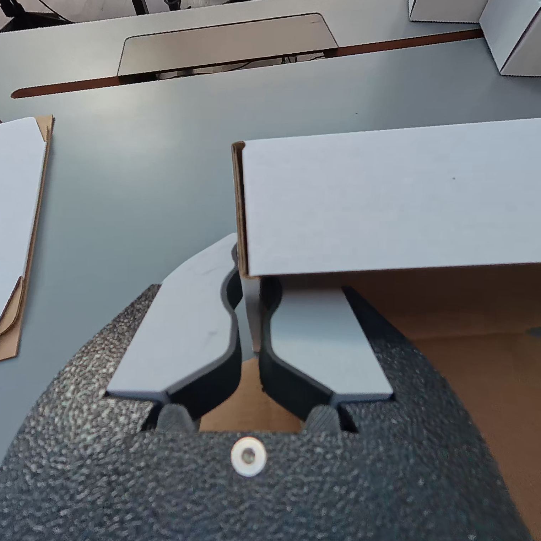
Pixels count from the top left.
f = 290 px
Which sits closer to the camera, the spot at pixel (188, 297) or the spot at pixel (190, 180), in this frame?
The spot at pixel (188, 297), I think.
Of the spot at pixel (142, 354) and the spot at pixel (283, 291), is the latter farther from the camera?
Yes.
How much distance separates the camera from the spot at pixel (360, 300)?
It's roughly 9.0 centimetres from the lens.
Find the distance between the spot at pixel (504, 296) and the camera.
Around 18.0 centimetres.
